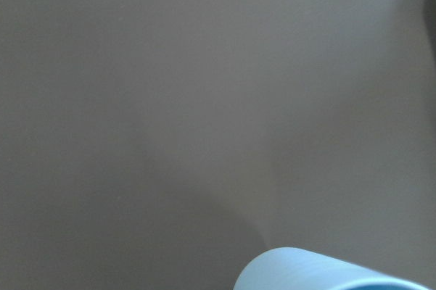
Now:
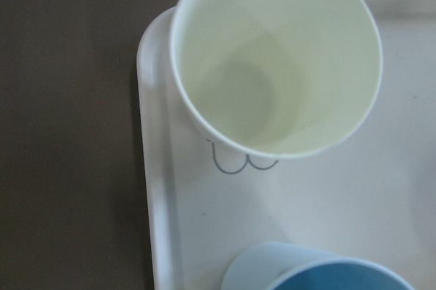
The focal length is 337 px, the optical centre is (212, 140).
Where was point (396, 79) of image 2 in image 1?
out of view
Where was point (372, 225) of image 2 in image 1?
out of view
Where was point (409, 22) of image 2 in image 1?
out of view
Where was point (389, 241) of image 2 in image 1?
out of view
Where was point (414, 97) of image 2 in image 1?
out of view
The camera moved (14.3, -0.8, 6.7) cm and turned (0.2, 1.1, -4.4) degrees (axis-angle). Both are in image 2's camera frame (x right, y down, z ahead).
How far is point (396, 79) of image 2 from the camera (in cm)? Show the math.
In image 1: out of view, so can't triangulate
Depth ≈ 21.8 cm
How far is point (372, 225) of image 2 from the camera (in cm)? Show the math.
In image 1: out of view, so can't triangulate
Depth ≈ 20.7 cm
